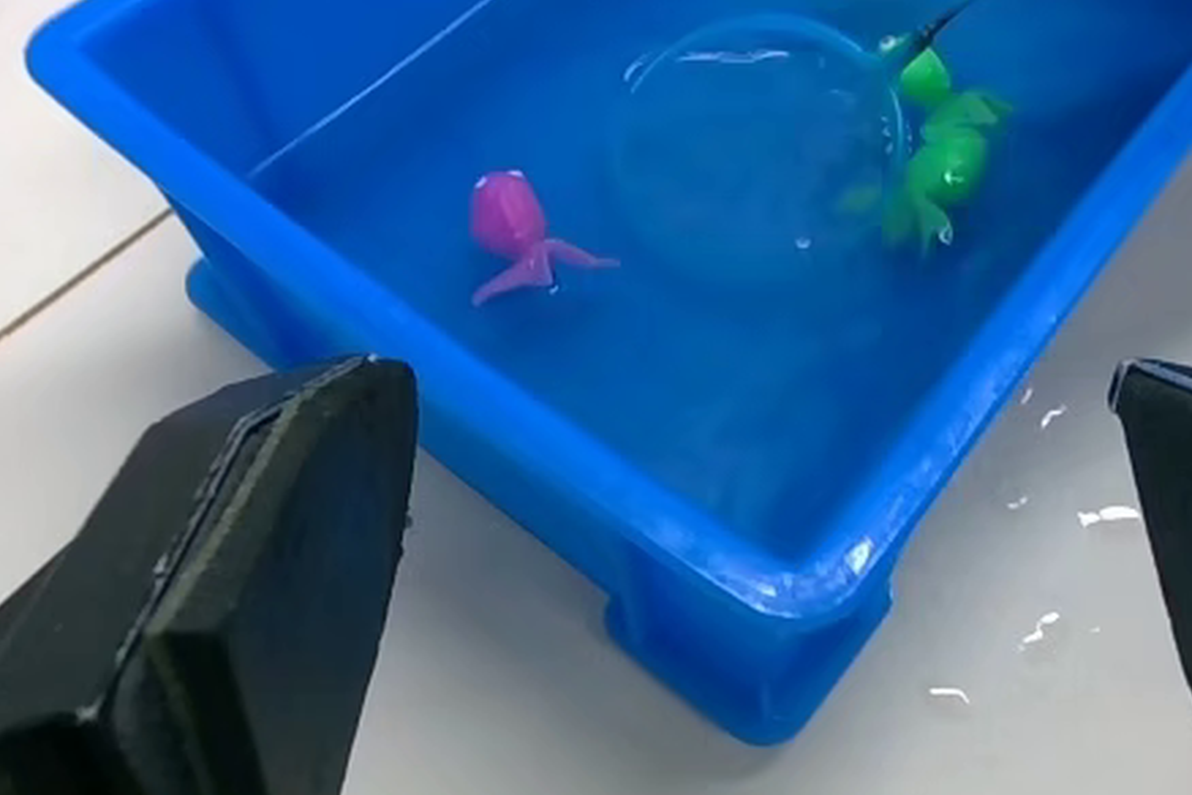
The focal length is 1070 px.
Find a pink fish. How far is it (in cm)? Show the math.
Location: (510, 227)
Edge pixels: (519, 172), (545, 286)
Size in pixels = sqrt((545 - 519)^2 + (286 - 172)^2) = 117 px
Real size ≈ 2.7 cm
Distance from the camera = focal length * real size / size in pixels = 1070 * 2.7 / 117 = 24.7 cm
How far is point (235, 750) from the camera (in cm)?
6.2
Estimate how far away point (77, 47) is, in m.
0.21
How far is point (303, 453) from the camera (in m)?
0.07
